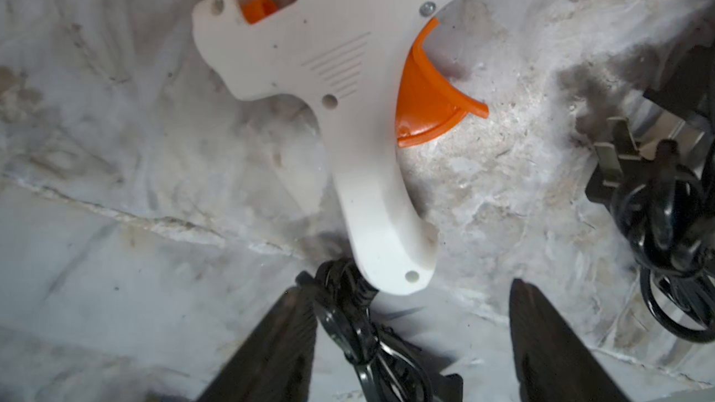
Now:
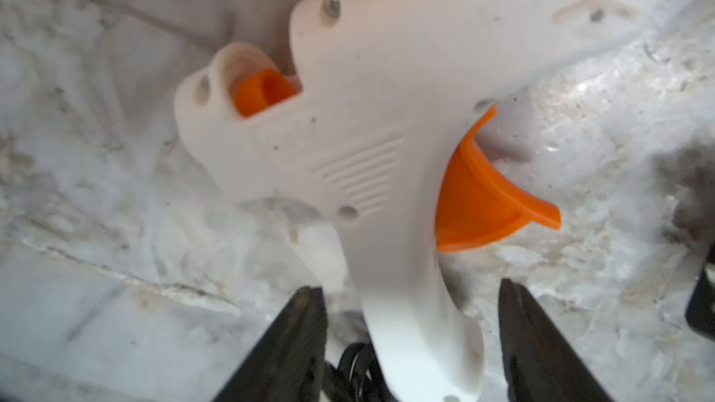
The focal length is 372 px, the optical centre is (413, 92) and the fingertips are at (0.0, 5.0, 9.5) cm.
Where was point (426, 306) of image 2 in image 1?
[392, 188]
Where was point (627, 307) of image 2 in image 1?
[551, 209]
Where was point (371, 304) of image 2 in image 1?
[345, 180]
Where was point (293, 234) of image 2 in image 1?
[277, 158]
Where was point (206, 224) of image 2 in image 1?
[199, 153]
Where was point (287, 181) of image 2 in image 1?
[283, 75]
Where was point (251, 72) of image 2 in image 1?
out of view
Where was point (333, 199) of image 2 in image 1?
[318, 89]
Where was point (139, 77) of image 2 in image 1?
[151, 13]
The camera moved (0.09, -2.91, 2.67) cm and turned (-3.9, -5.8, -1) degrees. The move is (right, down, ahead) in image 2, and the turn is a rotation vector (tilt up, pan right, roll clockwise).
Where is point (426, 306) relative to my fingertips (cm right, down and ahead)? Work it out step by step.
Same point in image 1: (392, 188)
Lens distortion: small
Corrected for the turn = (392, 188) rotated by (3.9, 5.8, 1) degrees = (428, 161)
Disparity in y = 161 - 306 = -145 px
Pixels from centre = 161 - 92 = 69 px
Depth = (focal length * move down - pixels from centre * move ahead) / disparity = (372 * (-2.91) - 69 * 2.67) / (-145) = (-1082.52 - 184.23) / (-145) = -1266.75 / (-145) = 8.7 cm
Right of the camera ~ 0.3 cm
Down from the camera ~ 4.7 cm
From the fingertips = (right, down, depth) - fingertips = (0.3, 4.7, 8.7) - (0.0, 5.0, 9.5) = (0.3, -0.3, -0.8) cm
Between the fingers? yes
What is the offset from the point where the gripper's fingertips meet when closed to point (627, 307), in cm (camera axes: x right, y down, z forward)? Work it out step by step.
Same point in image 1: (551, 209)
Lens distortion: small
Corrected for the turn = (551, 209) rotated by (3.9, 5.8, 1) degrees = (591, 189)
Disparity in y = 189 - 307 = -118 px
Pixels from centre = 189 - 92 = 97 px
Depth = (focal length * move down - pixels from centre * move ahead) / disparity = (372 * (-2.91) - 97 * 2.67) / (-118) = (-1082.52 - 258.99) / (-118) = -1341.51 / (-118) = 11.4 cm
Right of the camera ~ 6.6 cm
Down from the camera ~ 6.1 cm
From the fingertips = (right, down, depth) - fingertips = (6.6, 6.1, 11.4) - (0.0, 5.0, 9.5) = (6.6, 1.1, 1.9) cm
Between the fingers? no
